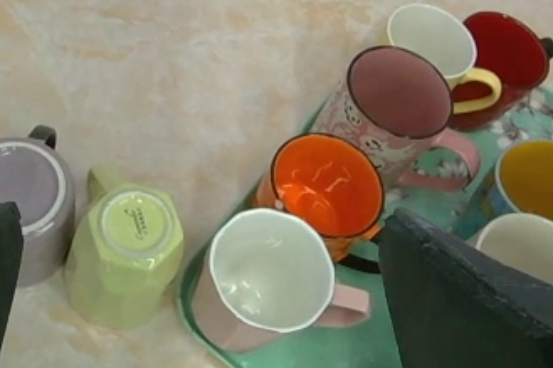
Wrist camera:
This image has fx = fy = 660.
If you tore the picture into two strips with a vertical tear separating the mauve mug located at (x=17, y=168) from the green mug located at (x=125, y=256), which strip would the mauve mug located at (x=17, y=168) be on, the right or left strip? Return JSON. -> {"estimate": "left"}
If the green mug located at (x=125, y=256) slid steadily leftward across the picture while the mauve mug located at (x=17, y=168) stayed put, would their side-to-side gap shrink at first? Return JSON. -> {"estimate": "yes"}
